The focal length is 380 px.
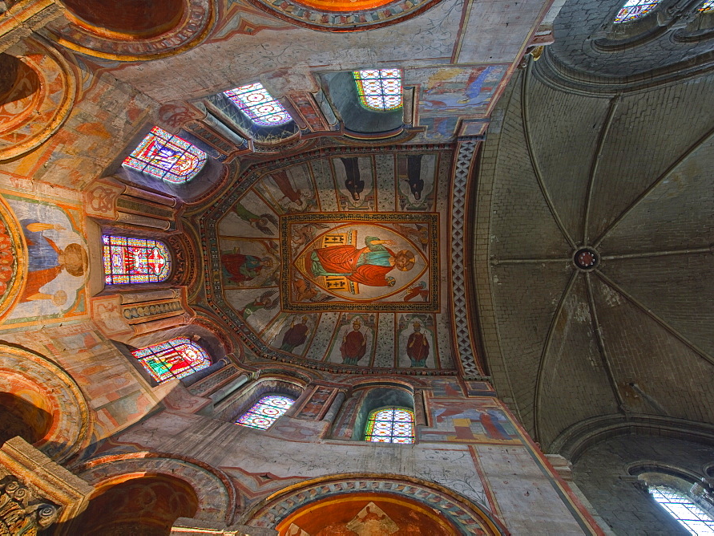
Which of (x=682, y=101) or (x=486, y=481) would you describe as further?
(x=682, y=101)

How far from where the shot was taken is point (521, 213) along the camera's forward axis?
10.8 m

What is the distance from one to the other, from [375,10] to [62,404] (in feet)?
25.7

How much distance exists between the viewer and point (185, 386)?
28.8ft

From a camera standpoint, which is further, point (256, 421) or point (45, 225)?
point (256, 421)

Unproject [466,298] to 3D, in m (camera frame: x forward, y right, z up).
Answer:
(11.22, 3.24, -0.89)

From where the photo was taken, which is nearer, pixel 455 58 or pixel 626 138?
pixel 455 58

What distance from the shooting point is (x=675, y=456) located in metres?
8.61

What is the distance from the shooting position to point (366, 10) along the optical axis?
16.7ft

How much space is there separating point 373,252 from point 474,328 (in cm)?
380

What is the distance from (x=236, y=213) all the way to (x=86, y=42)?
6.41 meters

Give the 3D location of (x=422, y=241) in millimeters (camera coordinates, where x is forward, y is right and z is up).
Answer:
(11823, 2047, 837)

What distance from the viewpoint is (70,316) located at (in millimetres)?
7221

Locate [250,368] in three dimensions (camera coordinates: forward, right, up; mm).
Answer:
(10354, -2963, -2794)

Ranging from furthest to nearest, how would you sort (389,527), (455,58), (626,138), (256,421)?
(626,138)
(256,421)
(455,58)
(389,527)

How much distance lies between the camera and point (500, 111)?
904 centimetres

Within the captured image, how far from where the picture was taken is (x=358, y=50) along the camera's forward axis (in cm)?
566

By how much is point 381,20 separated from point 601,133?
7927 millimetres

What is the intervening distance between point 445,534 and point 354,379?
5.67m

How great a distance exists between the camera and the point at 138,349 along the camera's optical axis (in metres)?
8.73

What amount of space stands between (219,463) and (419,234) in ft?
27.1

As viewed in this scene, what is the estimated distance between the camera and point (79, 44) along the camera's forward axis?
5.23 metres

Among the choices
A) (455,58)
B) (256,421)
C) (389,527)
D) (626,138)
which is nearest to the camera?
(389,527)
